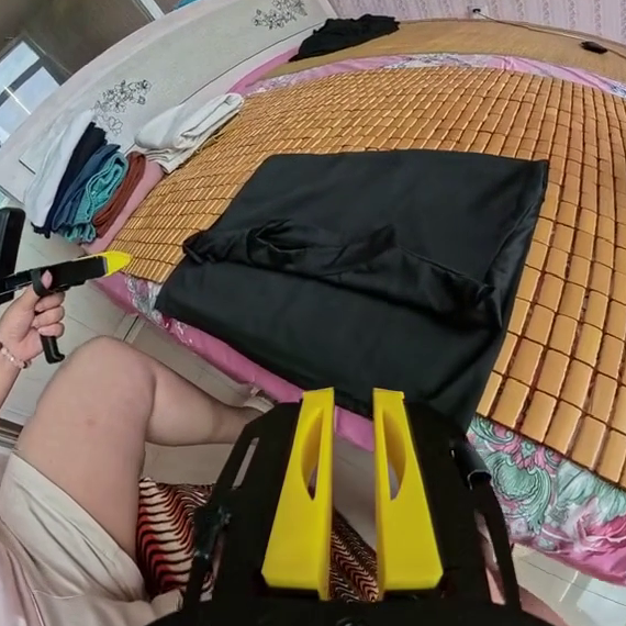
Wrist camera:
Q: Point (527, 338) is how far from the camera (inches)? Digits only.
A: 8.4
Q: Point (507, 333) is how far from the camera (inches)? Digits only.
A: 8.7
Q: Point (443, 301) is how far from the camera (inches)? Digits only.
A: 9.6
